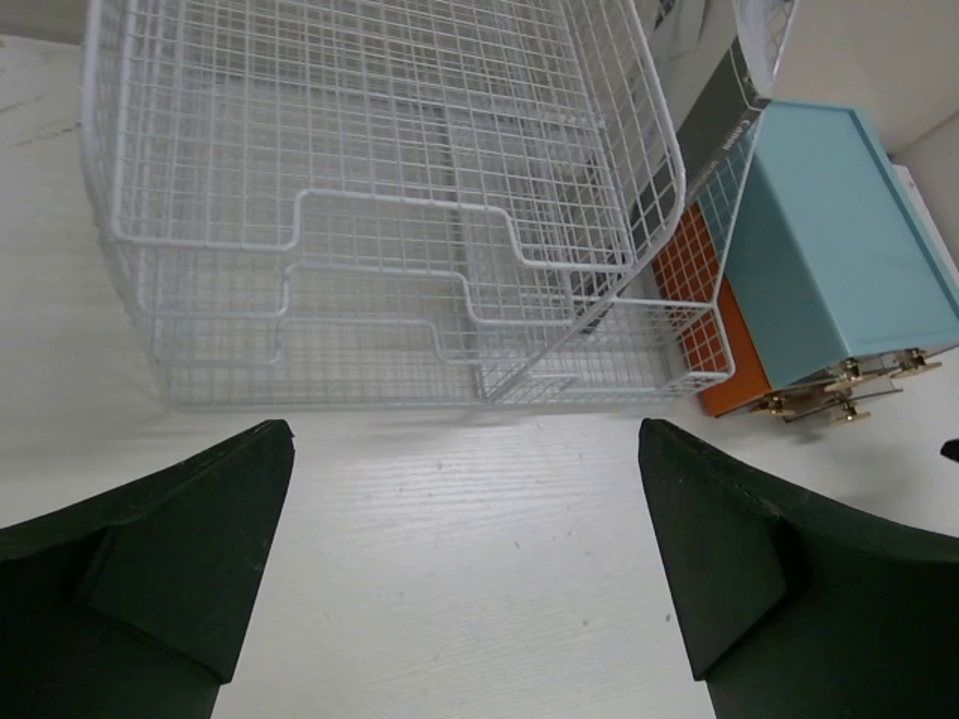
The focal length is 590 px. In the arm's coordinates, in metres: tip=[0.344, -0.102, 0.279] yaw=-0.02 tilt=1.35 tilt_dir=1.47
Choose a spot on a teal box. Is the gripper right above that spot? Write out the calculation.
Teal box: at (836, 273)
Spot straight below the gripper: (341, 563)
Gap right in the picture ≈ 0.321 m
Gap up in the picture ≈ 0.195 m
Picture right, in the arm's axes = (cos(yaw), sin(yaw)) = (cos(-0.02), sin(-0.02)) = (1.000, -0.020)
Picture up, in the arm's axes = (-sin(yaw), cos(yaw)) = (0.020, 1.000)
Move = gap right × picture right + gap up × picture up = 0.321 × (1.000, -0.020) + 0.195 × (0.020, 1.000) = (0.325, 0.189) m
Goal = tip + move = (0.344, -0.102) + (0.325, 0.189) = (0.669, 0.087) m
Distance to move = √(0.325² + 0.189²) = 0.376 m
Lined up (within 0.02 m)? 0.376 ≥ 0.02, so no
